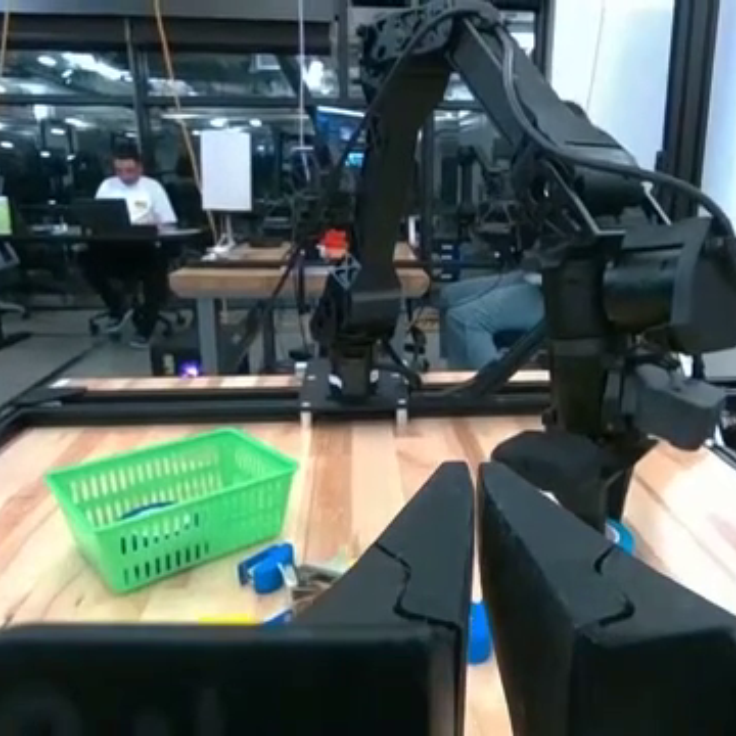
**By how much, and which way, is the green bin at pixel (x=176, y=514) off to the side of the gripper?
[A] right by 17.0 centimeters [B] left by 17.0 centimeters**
B

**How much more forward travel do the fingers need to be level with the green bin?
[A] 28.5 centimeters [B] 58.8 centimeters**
A

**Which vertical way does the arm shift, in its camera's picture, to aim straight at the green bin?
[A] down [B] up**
A

